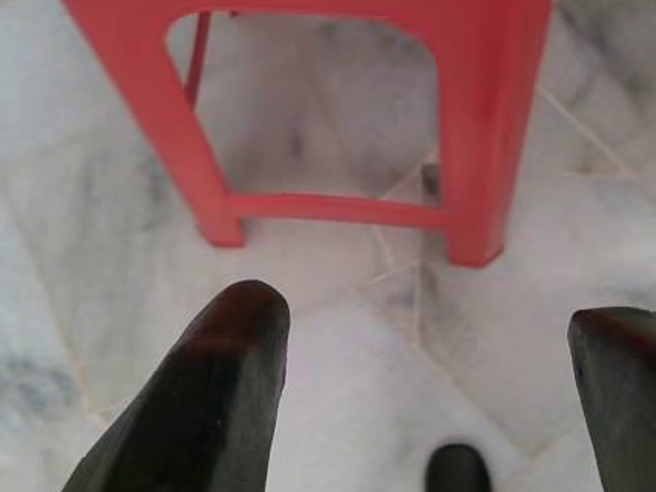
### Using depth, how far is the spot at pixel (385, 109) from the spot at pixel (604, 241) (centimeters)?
29.0 centimeters

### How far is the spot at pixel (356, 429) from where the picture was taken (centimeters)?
64.6 centimeters

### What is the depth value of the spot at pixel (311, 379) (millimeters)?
665 millimeters

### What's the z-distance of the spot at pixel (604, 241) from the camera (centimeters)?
66.3 centimeters

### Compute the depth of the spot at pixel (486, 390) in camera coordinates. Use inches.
25.1 inches

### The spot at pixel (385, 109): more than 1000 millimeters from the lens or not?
no

